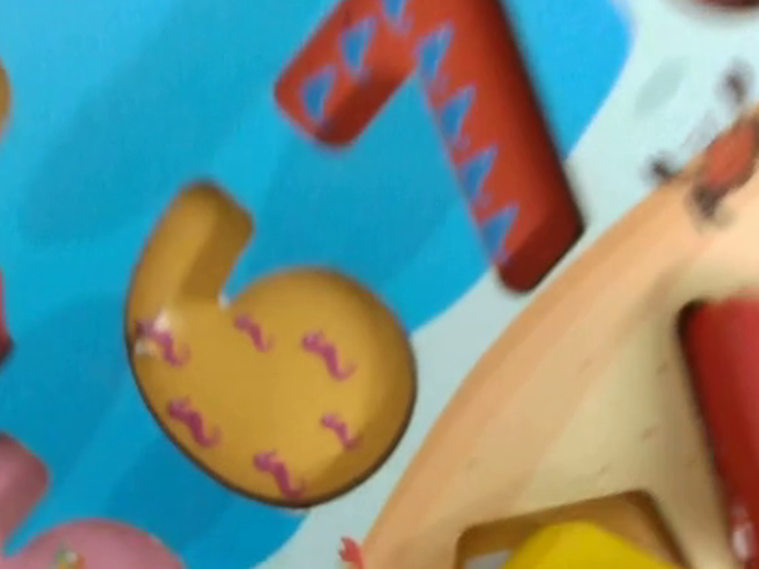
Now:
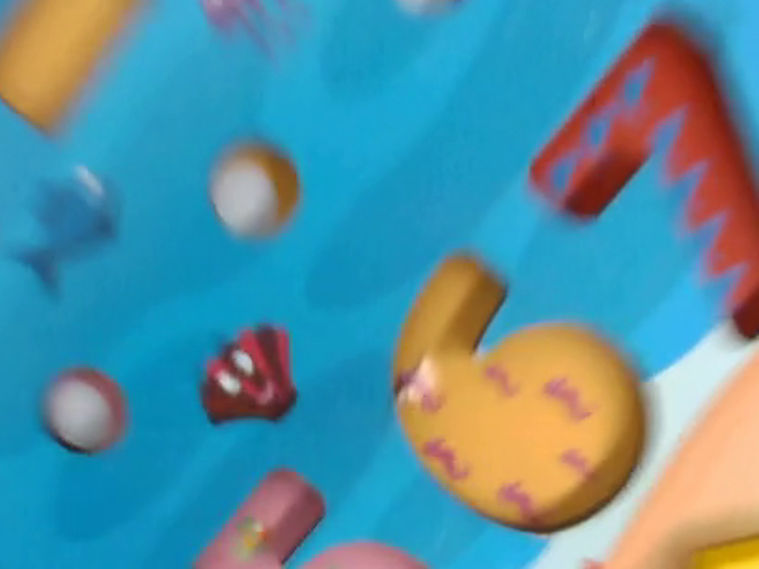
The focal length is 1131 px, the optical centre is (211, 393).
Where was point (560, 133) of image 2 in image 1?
[311, 44]
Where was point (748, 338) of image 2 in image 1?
[521, 290]
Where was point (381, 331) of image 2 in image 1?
[111, 271]
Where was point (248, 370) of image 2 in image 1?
out of view
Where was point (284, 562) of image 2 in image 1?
[5, 541]
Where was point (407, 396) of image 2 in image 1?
[146, 349]
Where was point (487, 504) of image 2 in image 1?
[239, 475]
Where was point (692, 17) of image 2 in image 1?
out of view
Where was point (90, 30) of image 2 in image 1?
out of view
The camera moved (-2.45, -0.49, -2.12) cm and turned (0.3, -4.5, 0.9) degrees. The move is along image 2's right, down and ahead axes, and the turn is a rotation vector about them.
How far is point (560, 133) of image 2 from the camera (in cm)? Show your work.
In image 1: (311, 44)
Lens distortion: small
Corrected for the turn = (311, 44) rotated by (-0.3, 4.5, -0.9) degrees = (396, 45)
Shift in x = 396 - 560 = -164 px
Pixels from centre = 396 - 211 = 185 px
Depth = (focal length × move right - pixels from centre × move ahead) / shift = (1131 × (-2.45) - 185 × (-2.12)) / (-164) = (-2770.95 - (-392.2)) / (-164) = -2378.75 / (-164) = 14.5 cm
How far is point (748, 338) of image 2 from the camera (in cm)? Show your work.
In image 1: (521, 290)
Lens distortion: small
Corrected for the turn = (521, 290) rotated by (-0.3, 4.5, -0.9) degrees = (617, 288)
Shift in x = 617 - 748 = -131 px
Pixels from centre = 617 - 211 = 406 px
Depth = (focal length × move right - pixels from centre × move ahead) / shift = (1131 × (-2.45) - 406 × (-2.12)) / (-131) = (-2770.95 - (-860.72)) / (-131) = -1910.23 / (-131) = 14.6 cm
